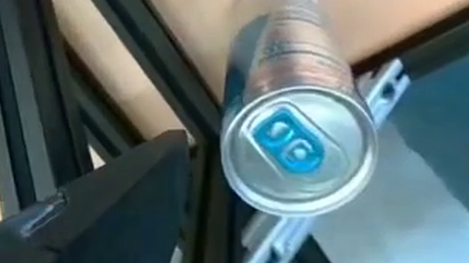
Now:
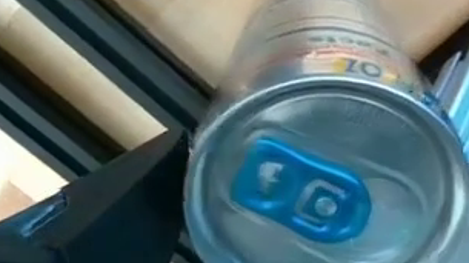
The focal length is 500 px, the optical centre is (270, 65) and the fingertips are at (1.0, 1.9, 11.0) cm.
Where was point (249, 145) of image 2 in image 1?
[272, 111]
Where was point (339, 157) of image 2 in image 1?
[314, 126]
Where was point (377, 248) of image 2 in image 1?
[318, 181]
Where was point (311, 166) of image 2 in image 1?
[299, 129]
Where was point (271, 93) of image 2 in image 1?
[287, 91]
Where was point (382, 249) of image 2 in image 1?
[320, 182]
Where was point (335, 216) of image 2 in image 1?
[303, 160]
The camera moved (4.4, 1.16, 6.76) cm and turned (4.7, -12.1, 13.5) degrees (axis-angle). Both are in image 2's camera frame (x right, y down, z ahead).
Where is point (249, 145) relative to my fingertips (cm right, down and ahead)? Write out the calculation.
Match in image 1: (272, 111)
Lens distortion: small
With the camera's turn undone = (272, 111) rotated by (-4.7, 12.1, -13.5) degrees = (395, 140)
Shift in x = 395 − 249 = 146 px
Pixels from centre = 395 − 270 = 125 px
Depth = (focal length × move right − pixels from centre × move ahead) / shift = (500 × 4.4 − 125 × 6.76) / 146 = (2200 − 845) / 146 = 1355 / 146 = 9.3 cm
Right of the camera = (x − centre x) × depth / focal length = (249 − 270) × 9.3 / 500 = -0.4 cm
Down from the camera = (y − centre y) × depth / focal length = (145 − 65) × 9.3 / 500 = 1.5 cm
Offset = (right, down, depth) − fingertips = (-0.4, 1.5, 9.3) − (1.0, 1.9, 11.0) = (-1.4, -0.4, -1.7) cm
If I closed now, would that point be between the fingertips? yes
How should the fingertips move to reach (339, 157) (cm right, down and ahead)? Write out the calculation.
Match in image 1: (314, 126)
Lens distortion: small
With the camera's turn undone = (314, 126) rotated by (-4.7, 12.1, -13.5) degrees = (444, 146)
Shift in x = 444 − 339 = 105 px
Pixels from centre = 444 − 270 = 174 px
Depth = (focal length × move right − pixels from centre × move ahead) / shift = (500 × 4.4 − 174 × 6.76) / 105 = (2200 − 1176.24) / 105 = 1023.76 / 105 = 9.8 cm
Right of the camera = (x − centre x) × depth / focal length = (339 − 270) × 9.8 / 500 = 1.4 cm
Down from the camera = (y − centre y) × depth / focal length = (157 − 65) × 9.8 / 500 = 1.8 cm
Offset = (right, down, depth) − fingertips = (1.4, 1.8, 9.8) − (1.0, 1.9, 11.0) = (0.4, -0.1, -1.2) cm
If I closed now, would that point be between the fingertips? yes
